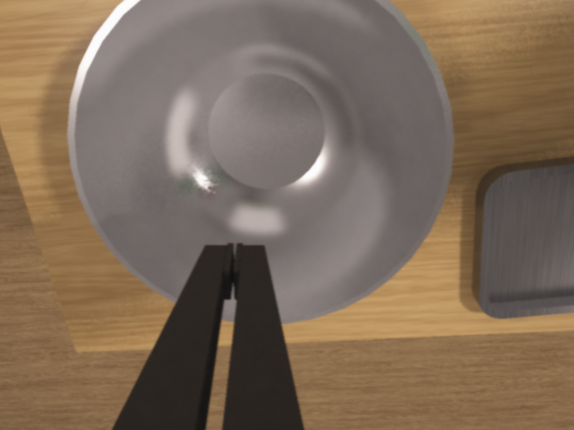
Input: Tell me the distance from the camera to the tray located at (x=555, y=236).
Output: 28.2 centimeters
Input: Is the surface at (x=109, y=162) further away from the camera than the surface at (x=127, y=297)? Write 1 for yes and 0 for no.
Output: 0
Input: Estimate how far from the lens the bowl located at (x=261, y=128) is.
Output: 25.6 centimeters
